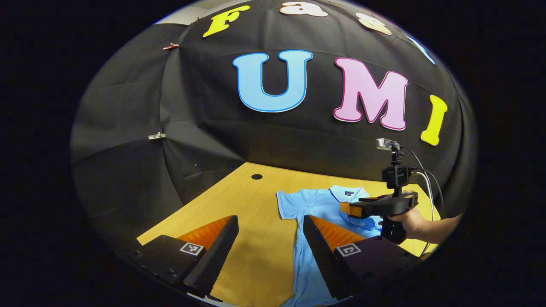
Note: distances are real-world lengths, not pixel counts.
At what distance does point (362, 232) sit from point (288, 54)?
74.9 centimetres

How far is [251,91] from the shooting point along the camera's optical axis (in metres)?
0.509

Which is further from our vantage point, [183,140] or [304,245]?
[183,140]

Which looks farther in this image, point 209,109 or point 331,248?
point 209,109

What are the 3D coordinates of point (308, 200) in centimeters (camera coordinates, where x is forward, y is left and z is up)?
(48.7, -12.3, -18.9)

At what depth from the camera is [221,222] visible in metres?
0.121

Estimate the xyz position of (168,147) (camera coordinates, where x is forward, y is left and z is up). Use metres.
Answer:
(0.561, 0.564, 0.052)

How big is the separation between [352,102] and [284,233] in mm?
551

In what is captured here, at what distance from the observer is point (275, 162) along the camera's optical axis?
71.0cm

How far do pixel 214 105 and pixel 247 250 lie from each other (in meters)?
0.683

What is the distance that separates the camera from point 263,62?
432 mm

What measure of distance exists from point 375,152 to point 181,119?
3.152ft

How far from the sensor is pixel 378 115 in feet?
1.344

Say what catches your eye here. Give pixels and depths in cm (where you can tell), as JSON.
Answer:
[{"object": "shirt", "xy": [312, 204], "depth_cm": 46.3}, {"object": "bench", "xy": [239, 196], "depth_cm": 48.6}, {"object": "small clip", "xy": [157, 135]}]

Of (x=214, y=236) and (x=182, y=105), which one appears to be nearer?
(x=214, y=236)

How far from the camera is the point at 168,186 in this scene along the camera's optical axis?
1.863 feet

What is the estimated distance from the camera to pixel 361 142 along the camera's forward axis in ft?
1.608

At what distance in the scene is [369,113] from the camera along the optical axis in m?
0.419
